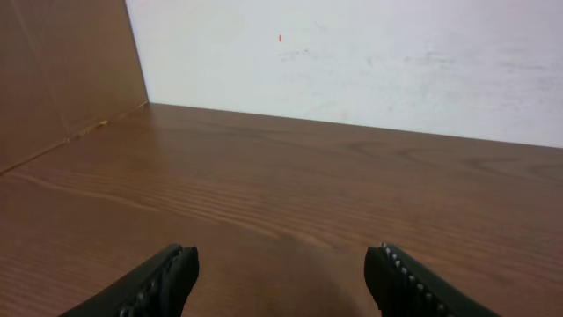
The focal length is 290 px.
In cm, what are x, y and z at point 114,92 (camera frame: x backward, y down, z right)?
(-65.5, -15.5, -39.1)

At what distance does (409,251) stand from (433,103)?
1.146 feet

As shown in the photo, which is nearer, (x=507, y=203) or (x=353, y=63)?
(x=507, y=203)

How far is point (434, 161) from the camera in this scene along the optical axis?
48.6 cm

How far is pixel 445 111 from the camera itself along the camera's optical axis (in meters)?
0.554

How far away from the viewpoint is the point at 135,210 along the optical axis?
1.260 feet

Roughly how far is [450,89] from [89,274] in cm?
62.3

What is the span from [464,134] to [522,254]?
1.007ft

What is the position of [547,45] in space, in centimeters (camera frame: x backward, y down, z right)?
(-46.4, -18.6, 43.1)

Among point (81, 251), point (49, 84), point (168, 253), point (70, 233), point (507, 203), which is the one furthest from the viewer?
point (49, 84)

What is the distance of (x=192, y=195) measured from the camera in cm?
41.2

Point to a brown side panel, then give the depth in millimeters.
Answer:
(62, 70), 544 millimeters

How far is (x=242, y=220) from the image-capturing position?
36.4cm

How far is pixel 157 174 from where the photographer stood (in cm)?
46.0

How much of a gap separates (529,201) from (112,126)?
0.774 metres

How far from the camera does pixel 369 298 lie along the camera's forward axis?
0.270m

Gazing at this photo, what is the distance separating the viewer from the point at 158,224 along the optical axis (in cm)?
36.2

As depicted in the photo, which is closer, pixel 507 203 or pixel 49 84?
pixel 507 203

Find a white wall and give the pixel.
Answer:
[369,53]
